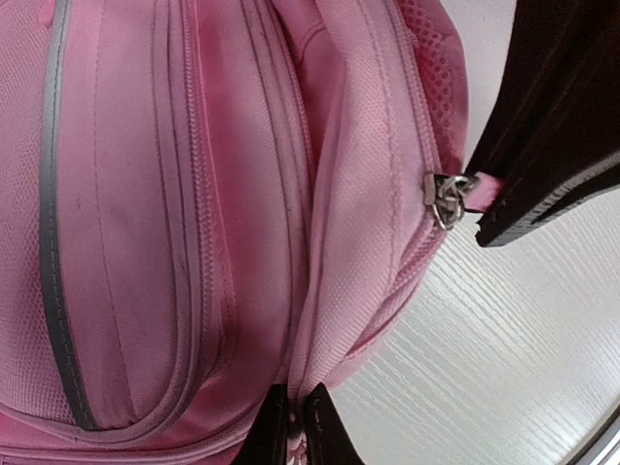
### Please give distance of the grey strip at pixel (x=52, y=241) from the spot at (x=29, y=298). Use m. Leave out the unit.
0.024

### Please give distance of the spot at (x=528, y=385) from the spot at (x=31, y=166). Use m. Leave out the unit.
0.273

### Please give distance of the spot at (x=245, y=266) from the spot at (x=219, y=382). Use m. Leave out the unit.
0.049

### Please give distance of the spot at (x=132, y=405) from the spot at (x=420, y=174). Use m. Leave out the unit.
0.135

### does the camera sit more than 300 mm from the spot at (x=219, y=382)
No

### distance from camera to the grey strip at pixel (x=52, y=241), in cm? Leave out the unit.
10.0

